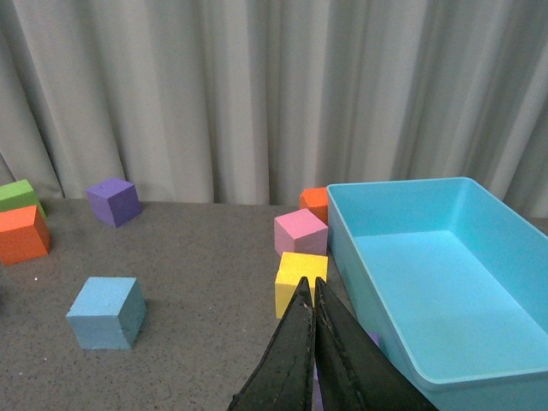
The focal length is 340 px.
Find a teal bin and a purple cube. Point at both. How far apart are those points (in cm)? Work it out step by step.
Teal bin: at (443, 269), depth ≈ 50.8 cm
Purple cube: at (113, 197), depth ≈ 58.6 cm
Gap across the image ≈ 54.3 cm
Depth gap = 58.6 − 50.8 = 7.8 cm
Total distance = √(gap across the image² + depth gap²) = √(54.3² + 7.8²) = 54.9 cm
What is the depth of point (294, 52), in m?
0.578
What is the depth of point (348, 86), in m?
0.619
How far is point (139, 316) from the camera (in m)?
0.419
